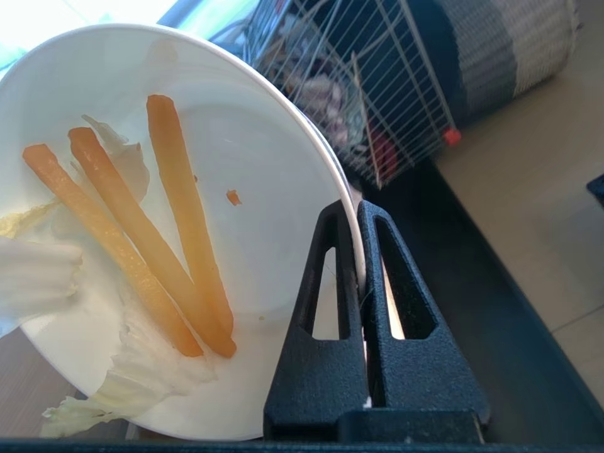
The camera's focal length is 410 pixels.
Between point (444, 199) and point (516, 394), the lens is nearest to point (516, 394).
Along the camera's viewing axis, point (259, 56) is 0.866 meters out.
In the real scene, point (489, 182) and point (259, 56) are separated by 0.573 meters, point to point.
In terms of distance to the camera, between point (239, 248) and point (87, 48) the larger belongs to point (239, 248).
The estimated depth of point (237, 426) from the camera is 0.154 meters.
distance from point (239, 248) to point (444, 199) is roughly 0.871 meters
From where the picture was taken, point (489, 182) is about 0.894 meters away.
